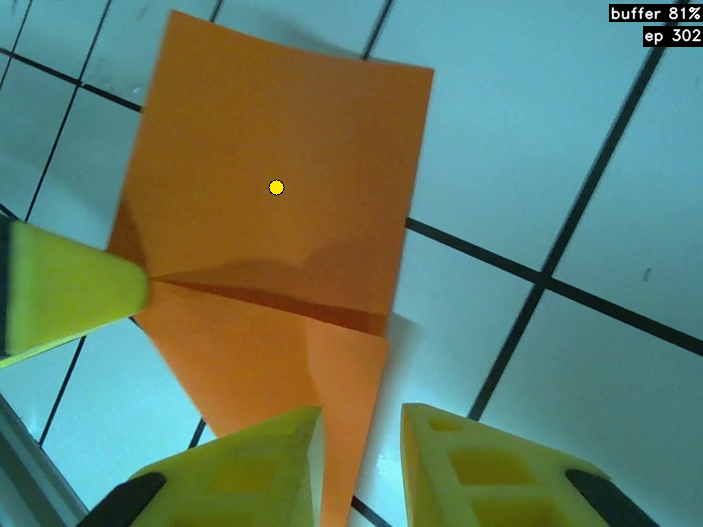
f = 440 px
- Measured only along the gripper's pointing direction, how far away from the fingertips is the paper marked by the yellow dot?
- 10.8 cm.
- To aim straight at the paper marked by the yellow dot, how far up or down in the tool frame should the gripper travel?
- Up by 2.2 cm.
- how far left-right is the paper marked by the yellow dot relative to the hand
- Left by 3.3 cm.
